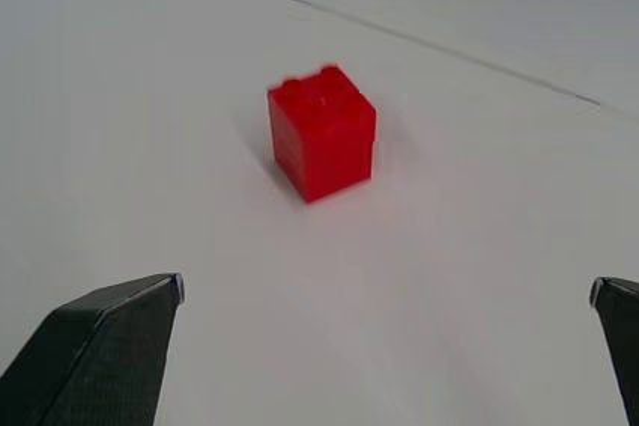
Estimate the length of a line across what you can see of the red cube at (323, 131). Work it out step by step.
Physical span ≈ 4.9 cm
Opposite edges: (302, 77), (347, 189)
Apparent span = √((347 − 302)² + (189 − 77)²) = 121 px
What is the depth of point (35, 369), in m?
0.06
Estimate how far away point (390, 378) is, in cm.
20.1
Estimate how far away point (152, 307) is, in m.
0.09
